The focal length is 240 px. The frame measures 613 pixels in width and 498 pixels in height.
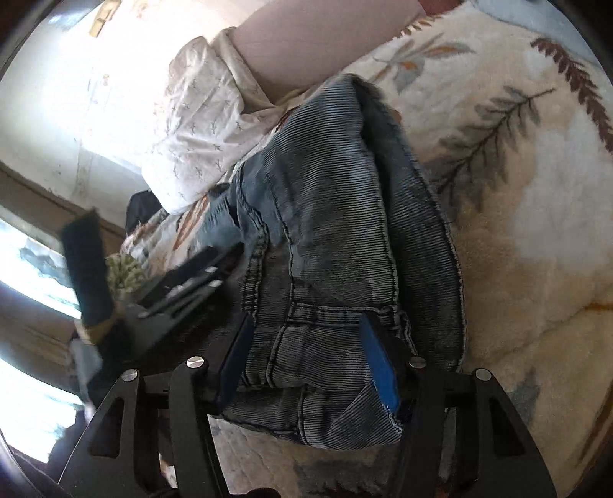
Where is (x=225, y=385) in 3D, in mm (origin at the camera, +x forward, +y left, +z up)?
(67, 26, -43)

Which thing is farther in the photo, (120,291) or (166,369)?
(120,291)

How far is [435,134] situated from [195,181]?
1.375 feet

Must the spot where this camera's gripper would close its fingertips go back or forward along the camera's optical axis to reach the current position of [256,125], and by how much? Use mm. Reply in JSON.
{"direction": "forward", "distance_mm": 198}

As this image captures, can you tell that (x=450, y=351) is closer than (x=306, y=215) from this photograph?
Yes

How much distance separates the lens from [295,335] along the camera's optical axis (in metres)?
0.115

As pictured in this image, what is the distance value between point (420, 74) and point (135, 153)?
1.057 m

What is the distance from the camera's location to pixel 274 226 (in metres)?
0.146

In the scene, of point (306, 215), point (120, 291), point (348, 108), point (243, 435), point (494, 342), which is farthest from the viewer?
point (120, 291)

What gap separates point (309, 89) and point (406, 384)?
0.429 m

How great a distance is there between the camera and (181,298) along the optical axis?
139 millimetres

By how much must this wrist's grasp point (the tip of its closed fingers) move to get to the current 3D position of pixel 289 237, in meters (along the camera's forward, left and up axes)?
(0.008, 0.010, 0.048)

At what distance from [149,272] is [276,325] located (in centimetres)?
61.3

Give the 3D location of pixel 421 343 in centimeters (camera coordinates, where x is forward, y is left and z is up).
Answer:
(8.8, -5.0, -3.8)

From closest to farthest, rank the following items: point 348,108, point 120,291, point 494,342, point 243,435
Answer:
point 494,342 → point 348,108 → point 243,435 → point 120,291

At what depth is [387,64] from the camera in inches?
8.38

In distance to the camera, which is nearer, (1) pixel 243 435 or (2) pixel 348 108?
(2) pixel 348 108

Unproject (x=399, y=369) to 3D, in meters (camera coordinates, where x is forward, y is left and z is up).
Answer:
(0.067, -0.031, -0.037)

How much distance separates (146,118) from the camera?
409 millimetres

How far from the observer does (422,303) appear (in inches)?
3.63

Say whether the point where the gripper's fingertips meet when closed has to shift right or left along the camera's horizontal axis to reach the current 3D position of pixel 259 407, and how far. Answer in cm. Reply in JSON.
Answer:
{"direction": "left", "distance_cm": 2.5}

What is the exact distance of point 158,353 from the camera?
0.101 metres

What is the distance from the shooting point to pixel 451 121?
0.129 meters

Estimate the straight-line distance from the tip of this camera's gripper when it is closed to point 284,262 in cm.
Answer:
3.7

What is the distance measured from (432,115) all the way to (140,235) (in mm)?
800

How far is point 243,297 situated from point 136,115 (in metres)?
0.928

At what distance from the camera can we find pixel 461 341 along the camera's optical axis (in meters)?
0.076
